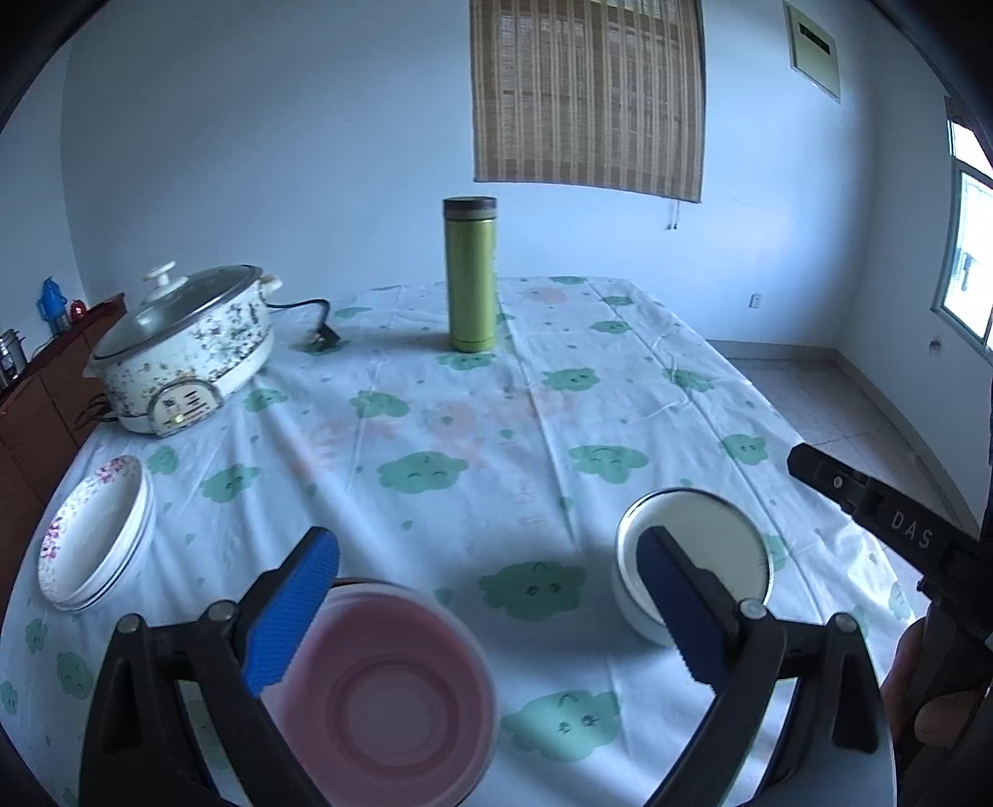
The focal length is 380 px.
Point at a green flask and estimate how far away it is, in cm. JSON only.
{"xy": [470, 216], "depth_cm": 36.2}
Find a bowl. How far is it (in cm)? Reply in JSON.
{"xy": [384, 704], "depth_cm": 15.6}
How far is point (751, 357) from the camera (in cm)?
208.8
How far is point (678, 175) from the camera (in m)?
1.432
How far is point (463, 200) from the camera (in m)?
0.357
